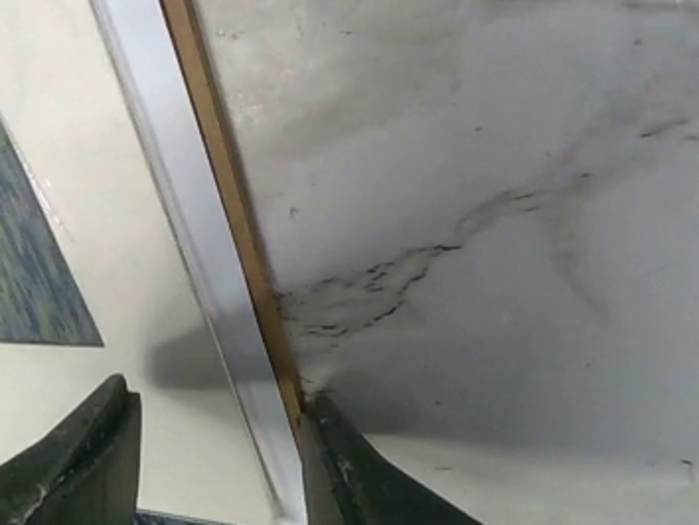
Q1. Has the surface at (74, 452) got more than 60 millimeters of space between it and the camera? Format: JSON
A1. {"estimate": true}

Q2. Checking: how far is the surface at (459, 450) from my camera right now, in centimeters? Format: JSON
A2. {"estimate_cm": 14}

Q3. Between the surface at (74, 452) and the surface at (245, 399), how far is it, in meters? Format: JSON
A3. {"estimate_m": 0.05}

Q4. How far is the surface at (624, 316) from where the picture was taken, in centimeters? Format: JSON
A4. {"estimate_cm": 12}

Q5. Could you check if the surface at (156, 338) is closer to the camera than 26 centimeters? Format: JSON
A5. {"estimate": true}

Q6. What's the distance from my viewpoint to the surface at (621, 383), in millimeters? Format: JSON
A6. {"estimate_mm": 126}

